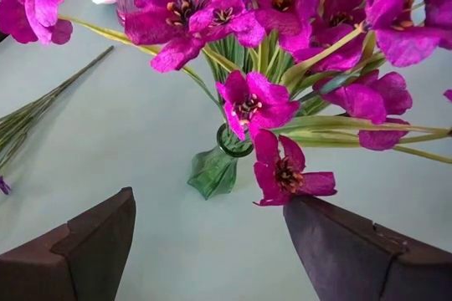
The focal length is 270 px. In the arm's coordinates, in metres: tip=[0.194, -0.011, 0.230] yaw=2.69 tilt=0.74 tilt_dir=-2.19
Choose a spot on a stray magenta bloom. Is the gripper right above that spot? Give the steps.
Stray magenta bloom: at (282, 180)
Spot straight below the gripper: (167, 239)
Error right in the picture ~ 0.023 m
Error up in the picture ~ 0.005 m
Picture right, in the arm's axes = (cos(yaw), sin(yaw)) = (cos(2.69), sin(2.69)) = (-0.900, 0.436)
Picture up, in the arm's axes = (-sin(yaw), cos(yaw)) = (-0.436, -0.900)
Move = error right * picture right + error up * picture up = 0.023 * (-0.900, 0.436) + 0.005 * (-0.436, -0.900) = (-0.023, 0.006) m
Target = tip + move = (0.194, -0.011) + (-0.023, 0.006) = (0.171, -0.005) m
Length of the move = sqrt((-0.023)**2 + 0.006**2) = 0.024 m
Lined up (within 0.02 m)? 0.024 >= 0.02, so no
